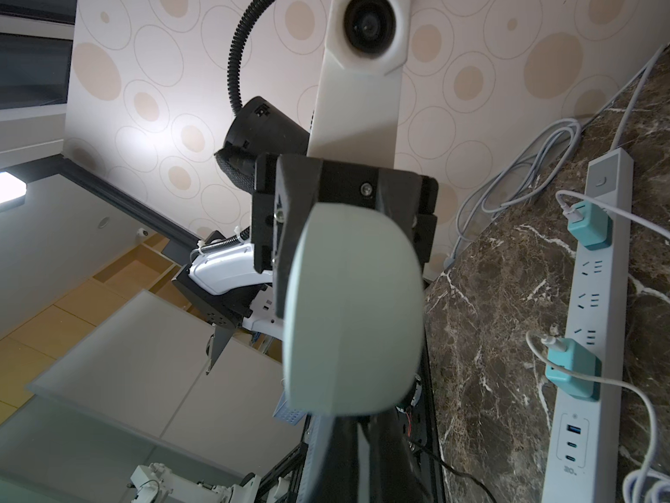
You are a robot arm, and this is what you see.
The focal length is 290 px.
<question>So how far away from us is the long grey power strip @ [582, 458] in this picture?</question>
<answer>26.2 centimeters.</answer>
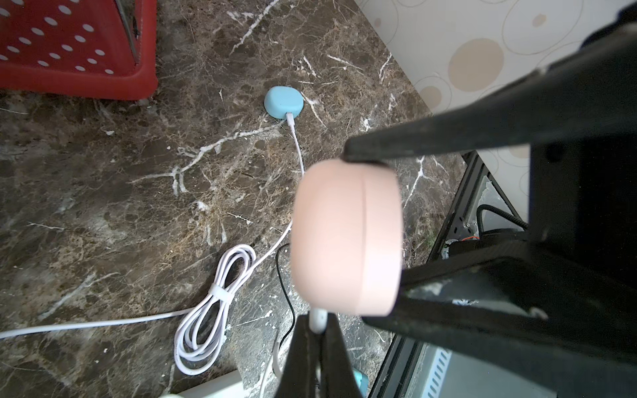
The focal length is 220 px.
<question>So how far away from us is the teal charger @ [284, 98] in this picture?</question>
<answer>32.9 centimeters.</answer>
